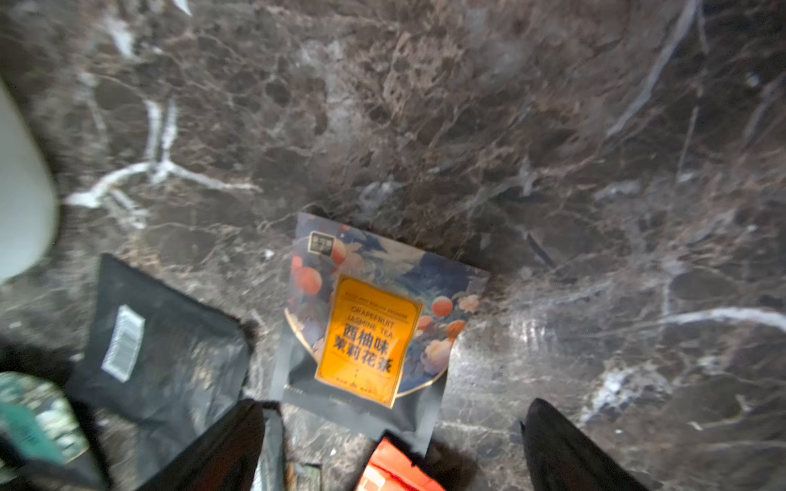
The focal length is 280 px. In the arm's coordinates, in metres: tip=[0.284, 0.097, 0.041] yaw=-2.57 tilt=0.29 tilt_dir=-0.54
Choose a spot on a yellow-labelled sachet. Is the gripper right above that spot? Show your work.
Yellow-labelled sachet: at (372, 324)
Spot straight below the gripper: (399, 357)
Offset right in the picture ≈ -0.012 m
Offset up in the picture ≈ 0.015 m
Picture right, in the arm's axes = (cos(yaw), sin(yaw)) = (cos(-2.57), sin(-2.57)) = (-0.841, -0.541)
Picture up, in the arm's axes = (-sin(yaw), cos(yaw)) = (0.541, -0.841)
Move = offset right * picture right + offset up * picture up = -0.012 * (-0.841, -0.541) + 0.015 * (0.541, -0.841) = (0.018, -0.006) m
Goal = tip + move = (0.284, 0.097) + (0.018, -0.006) = (0.302, 0.091) m
Length of the move = sqrt(0.018^2 + (-0.006)^2) = 0.019 m
Lined up (within 0.02 m)? 0.019 < 0.02, so yes
